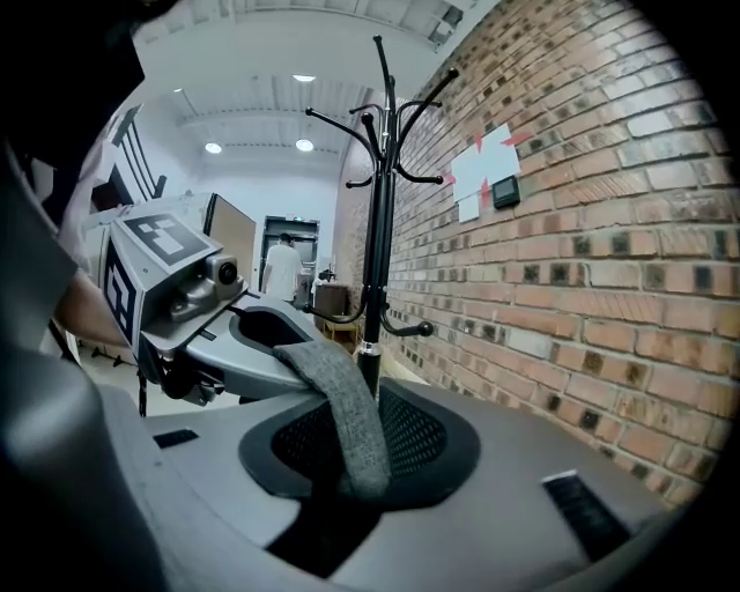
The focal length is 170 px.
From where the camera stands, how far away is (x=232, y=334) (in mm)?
103

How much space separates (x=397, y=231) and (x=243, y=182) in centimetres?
531.3

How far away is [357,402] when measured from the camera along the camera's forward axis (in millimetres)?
95

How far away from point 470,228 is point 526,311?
0.344m

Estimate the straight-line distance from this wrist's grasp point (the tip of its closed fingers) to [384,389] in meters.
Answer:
0.021

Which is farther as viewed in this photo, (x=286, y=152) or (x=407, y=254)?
(x=286, y=152)

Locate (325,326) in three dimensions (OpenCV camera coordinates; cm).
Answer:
(-50.3, 38.0, 207.1)

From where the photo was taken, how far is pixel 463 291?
58.4 cm

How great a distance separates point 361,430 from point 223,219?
1.899m

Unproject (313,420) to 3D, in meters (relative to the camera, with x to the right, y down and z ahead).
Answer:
(-0.026, 0.061, 0.073)

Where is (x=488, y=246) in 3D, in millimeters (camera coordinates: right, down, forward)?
(388, -155, 483)

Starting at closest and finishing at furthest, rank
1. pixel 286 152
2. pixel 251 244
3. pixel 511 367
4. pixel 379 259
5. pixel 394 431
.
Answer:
pixel 394 431
pixel 379 259
pixel 511 367
pixel 251 244
pixel 286 152

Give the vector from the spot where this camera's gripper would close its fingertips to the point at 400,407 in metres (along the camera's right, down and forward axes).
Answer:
(0.025, 0.006, -0.025)

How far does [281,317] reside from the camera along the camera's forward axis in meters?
0.146

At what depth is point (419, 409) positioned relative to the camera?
6.9 cm

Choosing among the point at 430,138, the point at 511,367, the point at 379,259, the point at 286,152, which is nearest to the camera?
the point at 379,259

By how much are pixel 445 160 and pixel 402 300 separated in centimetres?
75.5

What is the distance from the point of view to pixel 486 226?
1.594 feet

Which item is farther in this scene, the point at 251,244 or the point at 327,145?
the point at 327,145

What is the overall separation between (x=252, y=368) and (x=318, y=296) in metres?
2.129

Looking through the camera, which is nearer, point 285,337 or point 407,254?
point 285,337

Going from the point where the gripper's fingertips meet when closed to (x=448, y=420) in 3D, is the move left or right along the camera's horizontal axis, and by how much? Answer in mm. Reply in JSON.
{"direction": "right", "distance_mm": 40}

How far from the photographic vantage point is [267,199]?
4194mm

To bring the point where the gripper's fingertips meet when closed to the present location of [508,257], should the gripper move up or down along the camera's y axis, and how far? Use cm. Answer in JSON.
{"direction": "up", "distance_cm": 16.2}

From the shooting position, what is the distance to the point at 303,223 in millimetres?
4725

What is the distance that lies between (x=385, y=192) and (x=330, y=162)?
5.836 m

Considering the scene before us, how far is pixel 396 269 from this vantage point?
1112 mm
